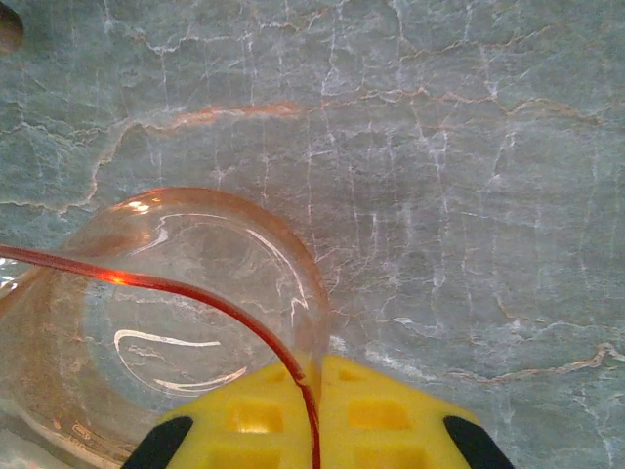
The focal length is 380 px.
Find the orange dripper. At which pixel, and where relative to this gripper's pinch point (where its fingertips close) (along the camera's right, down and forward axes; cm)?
(195,293), offset (-5.5, -0.7, 8.0)

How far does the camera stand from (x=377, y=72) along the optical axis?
14.6 centimetres

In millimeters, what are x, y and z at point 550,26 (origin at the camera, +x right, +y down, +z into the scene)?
(83, -72, 134)

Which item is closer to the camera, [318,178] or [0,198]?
[318,178]

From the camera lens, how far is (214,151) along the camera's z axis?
6.36 inches

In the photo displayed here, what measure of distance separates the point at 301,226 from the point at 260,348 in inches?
2.32

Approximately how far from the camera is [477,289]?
0.15 m

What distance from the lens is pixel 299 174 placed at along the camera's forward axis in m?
0.16

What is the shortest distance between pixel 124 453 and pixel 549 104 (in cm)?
24.8

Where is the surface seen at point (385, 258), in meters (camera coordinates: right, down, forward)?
(0.028, 0.011, 0.157)

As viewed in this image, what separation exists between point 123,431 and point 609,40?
0.879 feet

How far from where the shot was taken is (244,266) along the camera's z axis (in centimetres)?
16.7

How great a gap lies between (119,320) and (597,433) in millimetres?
214

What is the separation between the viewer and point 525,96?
0.454 ft

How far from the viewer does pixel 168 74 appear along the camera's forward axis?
0.16 m

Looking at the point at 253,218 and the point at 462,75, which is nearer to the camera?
the point at 462,75

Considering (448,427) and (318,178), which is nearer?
(448,427)

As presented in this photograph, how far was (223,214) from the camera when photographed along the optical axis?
16.5 centimetres
